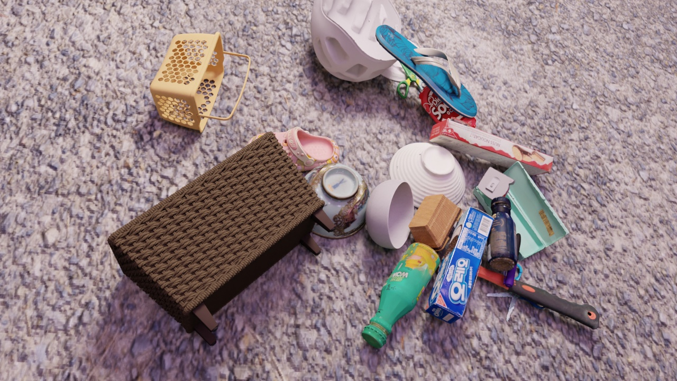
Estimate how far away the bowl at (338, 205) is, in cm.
96.2
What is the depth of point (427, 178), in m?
1.018
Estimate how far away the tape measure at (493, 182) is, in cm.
104.3
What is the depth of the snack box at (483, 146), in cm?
107.8
